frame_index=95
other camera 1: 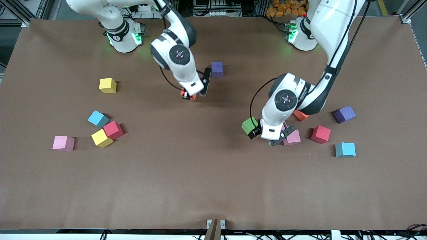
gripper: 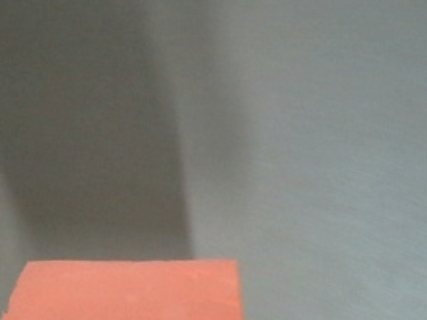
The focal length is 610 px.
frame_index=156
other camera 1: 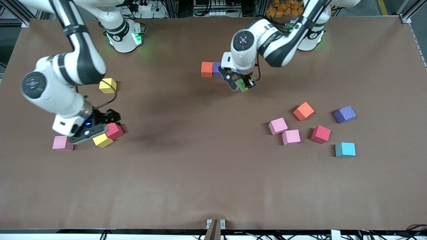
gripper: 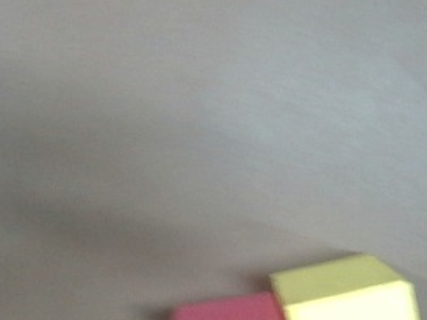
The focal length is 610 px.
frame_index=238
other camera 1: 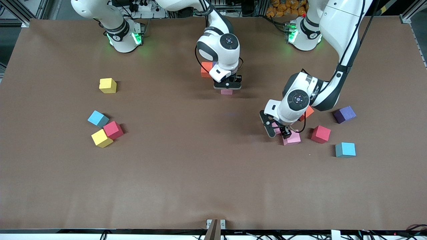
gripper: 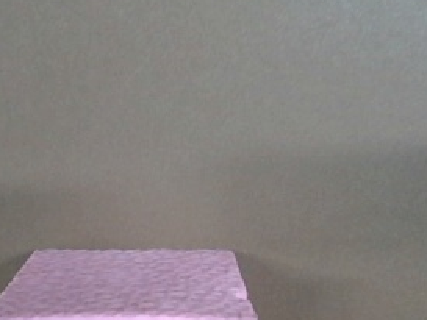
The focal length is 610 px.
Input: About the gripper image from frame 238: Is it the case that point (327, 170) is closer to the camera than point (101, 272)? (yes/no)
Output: no
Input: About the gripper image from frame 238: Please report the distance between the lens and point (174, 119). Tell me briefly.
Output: Roughly 0.182 m.
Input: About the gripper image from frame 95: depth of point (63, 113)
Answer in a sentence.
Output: It's roughly 0.243 m from the lens.
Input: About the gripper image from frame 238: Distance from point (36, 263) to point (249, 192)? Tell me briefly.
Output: 0.066 m or so.
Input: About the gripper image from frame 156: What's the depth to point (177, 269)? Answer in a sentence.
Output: It's roughly 0.367 m from the lens.
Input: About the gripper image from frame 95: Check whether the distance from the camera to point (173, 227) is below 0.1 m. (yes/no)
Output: no
